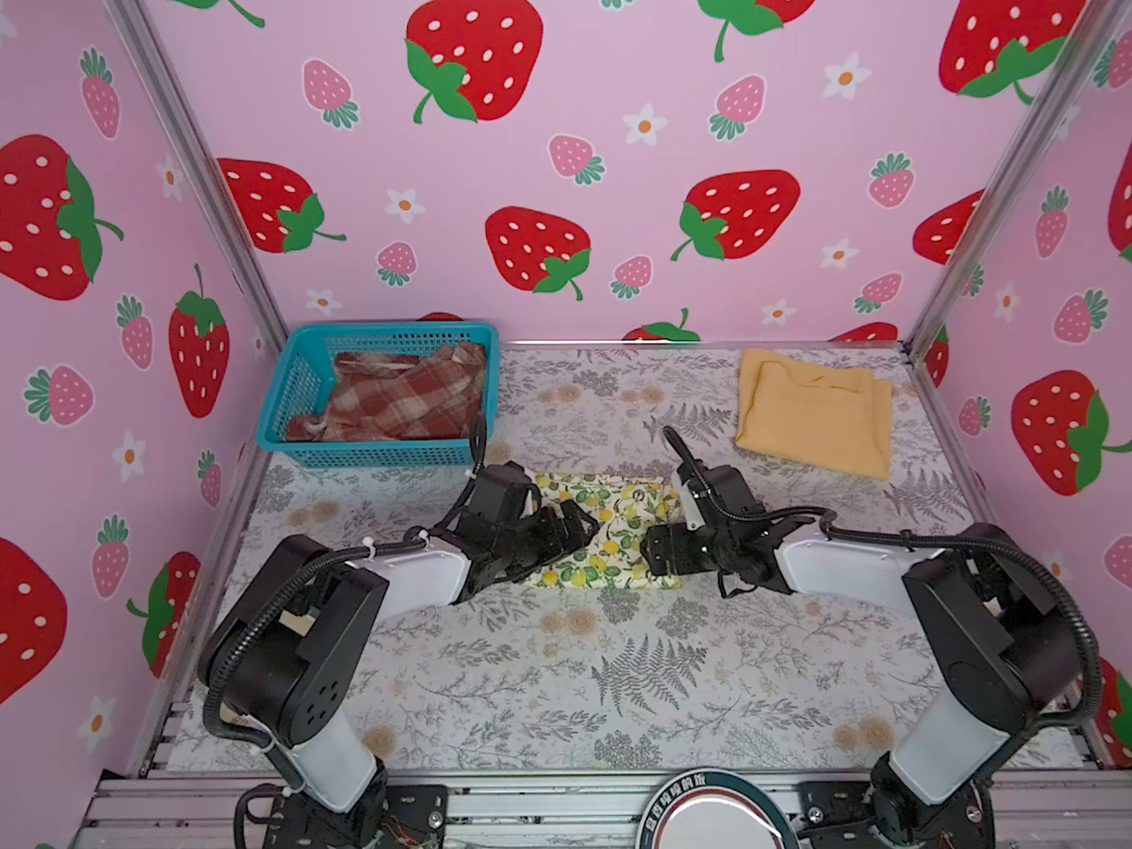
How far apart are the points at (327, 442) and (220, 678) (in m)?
0.540
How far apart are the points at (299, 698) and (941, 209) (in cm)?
112.4
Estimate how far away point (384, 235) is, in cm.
109.4
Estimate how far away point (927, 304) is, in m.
1.205
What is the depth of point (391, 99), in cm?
92.8
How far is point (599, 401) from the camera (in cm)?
116.6
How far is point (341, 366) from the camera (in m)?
1.160
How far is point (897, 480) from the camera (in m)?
1.056
